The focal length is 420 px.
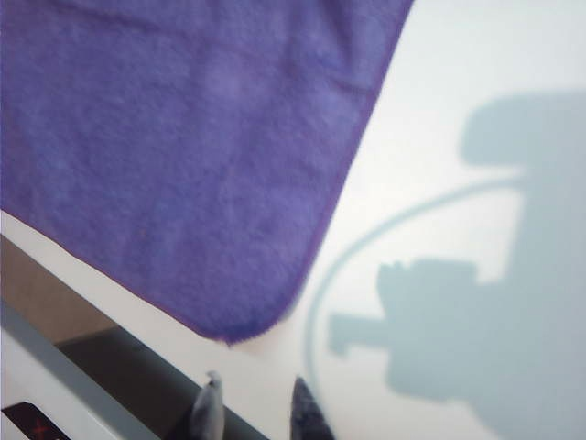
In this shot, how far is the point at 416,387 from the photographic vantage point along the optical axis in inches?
7.62

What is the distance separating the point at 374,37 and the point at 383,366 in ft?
0.503

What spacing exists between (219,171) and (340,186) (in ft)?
0.222

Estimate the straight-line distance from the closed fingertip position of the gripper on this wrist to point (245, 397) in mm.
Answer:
148

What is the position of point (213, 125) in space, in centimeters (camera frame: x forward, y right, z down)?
(22.5, -4.6, -5.0)

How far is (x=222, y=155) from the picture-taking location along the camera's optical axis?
223 mm

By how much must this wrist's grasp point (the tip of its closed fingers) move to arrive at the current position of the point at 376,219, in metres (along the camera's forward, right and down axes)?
(0.100, 0.046, -0.037)

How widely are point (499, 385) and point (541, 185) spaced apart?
0.086m

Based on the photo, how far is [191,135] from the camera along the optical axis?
230mm

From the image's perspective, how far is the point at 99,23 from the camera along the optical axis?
0.821 feet

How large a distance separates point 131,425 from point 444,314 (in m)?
0.232

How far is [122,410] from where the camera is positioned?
298mm

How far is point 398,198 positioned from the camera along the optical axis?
191mm

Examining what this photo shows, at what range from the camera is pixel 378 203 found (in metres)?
0.195

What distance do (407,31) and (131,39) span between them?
157mm

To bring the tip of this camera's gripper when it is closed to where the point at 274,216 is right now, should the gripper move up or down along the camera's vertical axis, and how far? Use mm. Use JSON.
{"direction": "up", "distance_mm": 38}

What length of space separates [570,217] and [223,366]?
0.604 feet

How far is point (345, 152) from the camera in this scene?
0.648 ft

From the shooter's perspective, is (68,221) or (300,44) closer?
(300,44)

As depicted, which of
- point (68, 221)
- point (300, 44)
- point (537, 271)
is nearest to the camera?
point (537, 271)

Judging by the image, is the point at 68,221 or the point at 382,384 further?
the point at 68,221

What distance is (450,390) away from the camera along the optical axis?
0.188 meters

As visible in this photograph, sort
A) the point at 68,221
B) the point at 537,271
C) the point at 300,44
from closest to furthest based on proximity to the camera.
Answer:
the point at 537,271, the point at 300,44, the point at 68,221

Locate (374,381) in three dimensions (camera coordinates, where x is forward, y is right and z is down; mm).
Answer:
(201, 37, 78)

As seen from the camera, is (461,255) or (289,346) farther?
(289,346)

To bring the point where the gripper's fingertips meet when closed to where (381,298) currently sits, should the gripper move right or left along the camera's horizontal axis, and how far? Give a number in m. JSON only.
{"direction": "right", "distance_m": 0.048}

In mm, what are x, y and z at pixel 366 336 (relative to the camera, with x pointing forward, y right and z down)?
(201, 33, 57)
